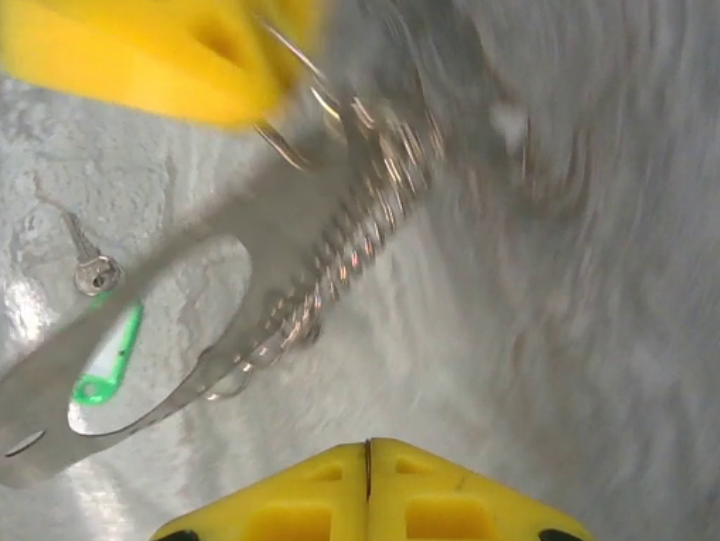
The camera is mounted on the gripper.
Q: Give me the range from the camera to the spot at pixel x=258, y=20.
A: Approx. 7.1 centimeters
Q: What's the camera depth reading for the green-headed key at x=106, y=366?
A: Approx. 23.2 centimeters
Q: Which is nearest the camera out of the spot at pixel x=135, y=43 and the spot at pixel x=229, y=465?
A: The spot at pixel x=135, y=43
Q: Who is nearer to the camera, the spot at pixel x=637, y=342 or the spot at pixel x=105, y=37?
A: The spot at pixel x=105, y=37
